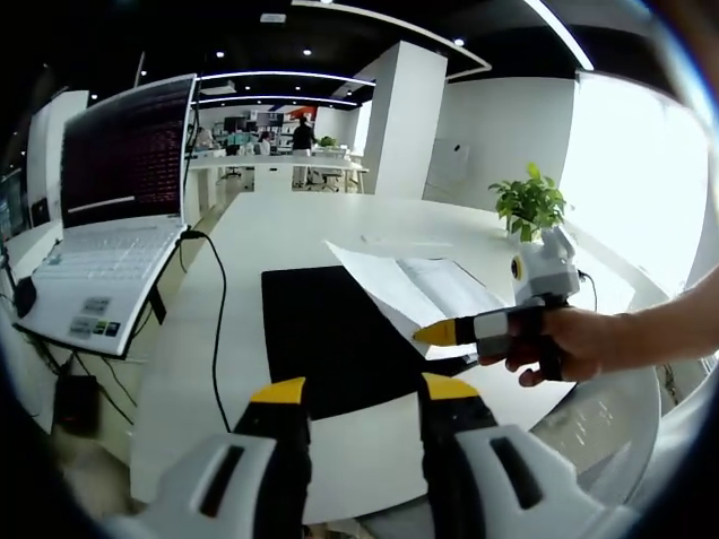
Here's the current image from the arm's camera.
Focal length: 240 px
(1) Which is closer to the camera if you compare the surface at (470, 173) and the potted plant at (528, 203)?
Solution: I'd say the potted plant at (528, 203).
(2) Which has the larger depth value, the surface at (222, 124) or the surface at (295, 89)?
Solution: My answer is the surface at (295, 89).
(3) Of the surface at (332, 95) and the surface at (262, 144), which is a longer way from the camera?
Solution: That would be the surface at (332, 95).
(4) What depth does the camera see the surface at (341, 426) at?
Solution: Approximately 0.22 m.
